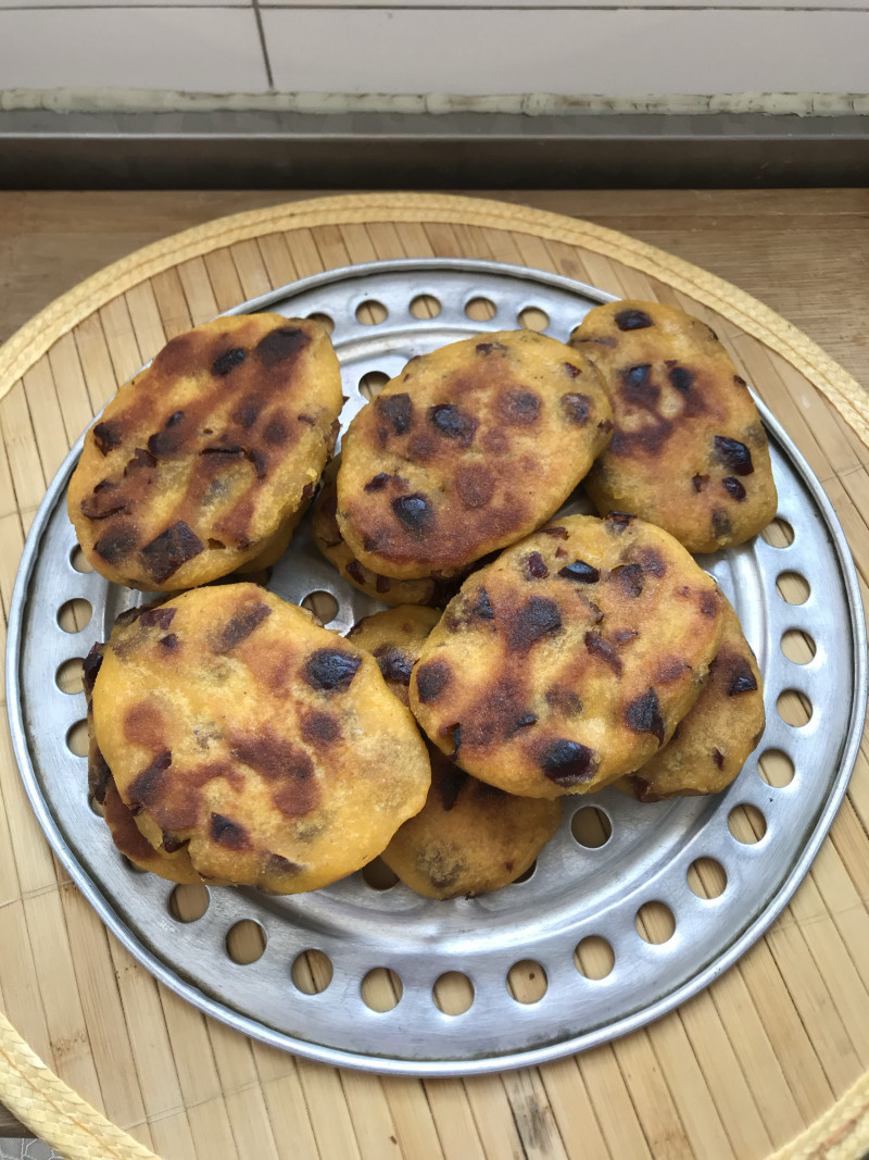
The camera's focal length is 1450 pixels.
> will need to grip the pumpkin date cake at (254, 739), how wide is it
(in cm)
8.9 cm
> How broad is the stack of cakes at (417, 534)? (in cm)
19.3 cm
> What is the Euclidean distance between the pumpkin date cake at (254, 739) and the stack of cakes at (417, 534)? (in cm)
7.1 cm
